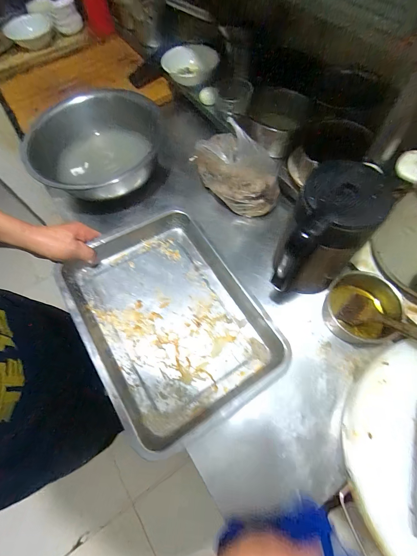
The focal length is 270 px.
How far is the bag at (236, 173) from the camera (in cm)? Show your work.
Edges: (200, 140), (271, 210)
True size ≈ 24.2 cm
Size in the image = √((271 - 200)² + (210 - 140)²) = 100 px
Depth = focal length × true size / size in the image = 270 × 24.2 / 100 = 65.3 cm
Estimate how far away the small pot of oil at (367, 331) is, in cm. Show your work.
Edges: (322, 309), (403, 309)
True size ≈ 16.6 cm
Size in the image = 403 - 322 = 81 px
Depth = focal length × true size / size in the image = 270 × 16.6 / 81 = 55.3 cm
